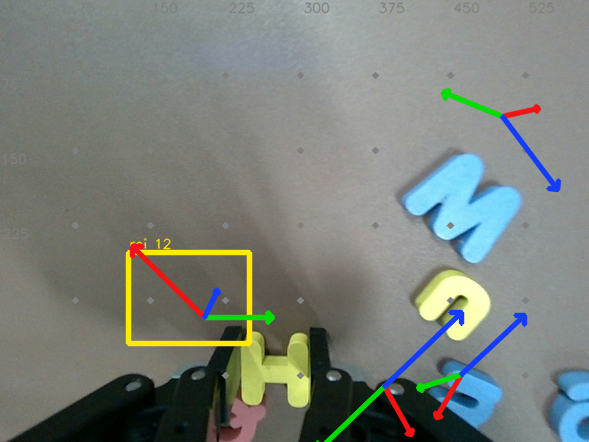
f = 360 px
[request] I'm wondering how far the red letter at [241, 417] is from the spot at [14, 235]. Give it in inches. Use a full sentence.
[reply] The red letter at [241, 417] lies at a distance from the spot at [14, 235] of about 5.1 in.
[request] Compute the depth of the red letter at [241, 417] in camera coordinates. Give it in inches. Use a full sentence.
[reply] The camera sees the red letter at [241, 417] at a depth of 6.3 in.
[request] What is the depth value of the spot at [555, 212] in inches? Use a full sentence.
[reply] The camera sees the spot at [555, 212] at a depth of 5.5 in.
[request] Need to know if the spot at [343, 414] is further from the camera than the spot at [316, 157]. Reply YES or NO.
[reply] NO
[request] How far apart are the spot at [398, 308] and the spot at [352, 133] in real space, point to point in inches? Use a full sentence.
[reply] The Euclidean distance from the spot at [398, 308] to the spot at [352, 133] measures 3.0 in.
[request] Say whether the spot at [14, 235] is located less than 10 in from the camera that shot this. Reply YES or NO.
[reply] YES
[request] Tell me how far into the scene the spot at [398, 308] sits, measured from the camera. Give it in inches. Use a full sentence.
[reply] The camera sees the spot at [398, 308] at a depth of 6.0 in.
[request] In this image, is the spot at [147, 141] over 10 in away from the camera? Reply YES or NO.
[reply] NO
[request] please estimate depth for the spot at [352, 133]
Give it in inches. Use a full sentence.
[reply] In this image, the depth of the spot at [352, 133] is roughly 5.5 in.
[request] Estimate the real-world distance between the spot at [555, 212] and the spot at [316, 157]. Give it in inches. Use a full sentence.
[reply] Taking depth into account, the spot at [555, 212] and the spot at [316, 157] are 3.9 in apart.
